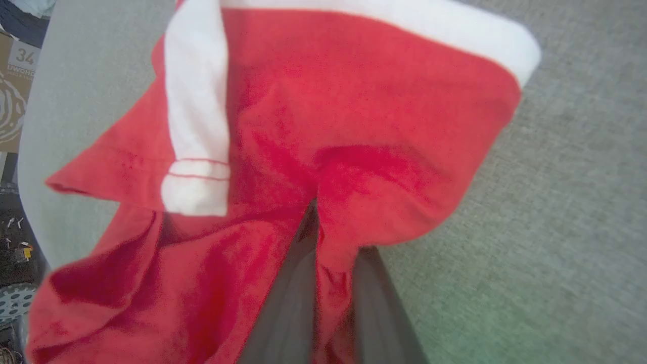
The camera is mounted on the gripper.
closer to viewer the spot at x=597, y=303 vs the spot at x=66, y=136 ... the spot at x=597, y=303
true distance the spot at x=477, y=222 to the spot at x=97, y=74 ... 0.30 metres
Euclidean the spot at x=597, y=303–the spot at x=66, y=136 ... 0.38 metres
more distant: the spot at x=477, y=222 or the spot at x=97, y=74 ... the spot at x=97, y=74
